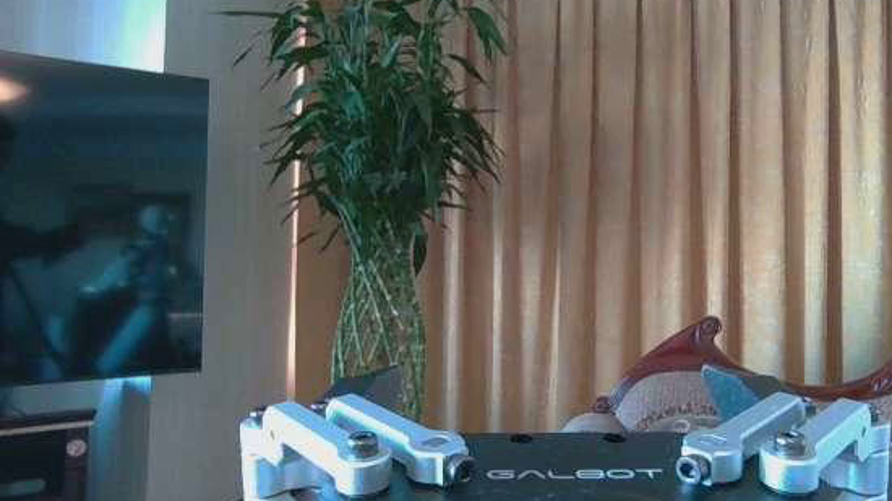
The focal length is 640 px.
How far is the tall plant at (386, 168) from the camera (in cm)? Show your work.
Actual size ~ 74.5 cm
Edges: (270, 160), (497, 176)
Size in the image = sqrt((497 - 270)**2 + (176 - 160)**2) = 228 px
Depth = focal length * actual size / size in the image = 640 * 74.5 / 228 = 209.1 cm
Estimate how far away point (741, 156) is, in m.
2.413
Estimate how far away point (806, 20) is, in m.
2.366
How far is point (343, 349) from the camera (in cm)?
199.8
